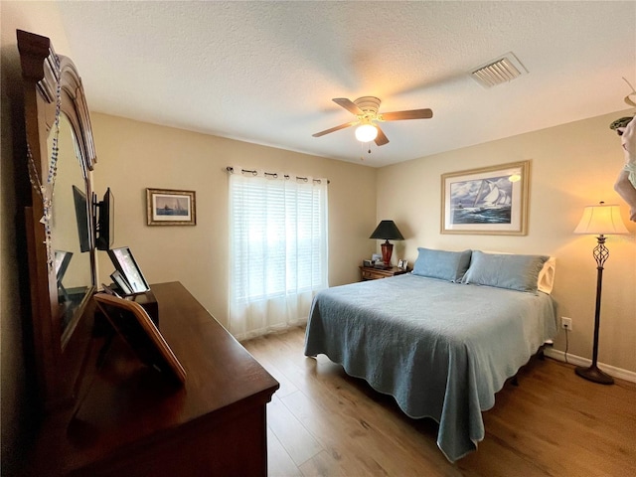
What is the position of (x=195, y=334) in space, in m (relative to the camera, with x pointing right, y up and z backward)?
(-0.51, -0.40, -1.10)

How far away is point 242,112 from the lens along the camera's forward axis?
2.33 meters

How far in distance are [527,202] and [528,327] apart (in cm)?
146

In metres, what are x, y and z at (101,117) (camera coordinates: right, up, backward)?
(-1.90, 1.06, -2.31)

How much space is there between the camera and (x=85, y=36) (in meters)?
1.38

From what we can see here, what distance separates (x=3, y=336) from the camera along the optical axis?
21.1 inches

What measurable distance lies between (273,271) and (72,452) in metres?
2.83

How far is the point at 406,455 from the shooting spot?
158 cm

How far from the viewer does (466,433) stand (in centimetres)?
151

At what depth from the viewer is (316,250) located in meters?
3.73

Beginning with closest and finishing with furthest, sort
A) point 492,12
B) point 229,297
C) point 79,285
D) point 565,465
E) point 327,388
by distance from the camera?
point 79,285 < point 492,12 < point 565,465 < point 327,388 < point 229,297

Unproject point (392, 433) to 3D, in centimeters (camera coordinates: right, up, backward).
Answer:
(49, -129, -174)

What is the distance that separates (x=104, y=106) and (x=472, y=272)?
386 cm

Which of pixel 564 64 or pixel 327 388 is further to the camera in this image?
pixel 327 388

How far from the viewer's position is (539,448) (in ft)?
5.31

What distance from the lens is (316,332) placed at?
2576mm

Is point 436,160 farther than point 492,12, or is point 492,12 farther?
point 436,160

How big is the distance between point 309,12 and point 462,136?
2.42 metres

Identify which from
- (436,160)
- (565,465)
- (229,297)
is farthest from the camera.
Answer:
(436,160)

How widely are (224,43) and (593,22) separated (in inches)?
74.3

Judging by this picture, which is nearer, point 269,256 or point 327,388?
point 327,388

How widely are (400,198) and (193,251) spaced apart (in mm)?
3056

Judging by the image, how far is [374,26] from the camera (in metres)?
1.32
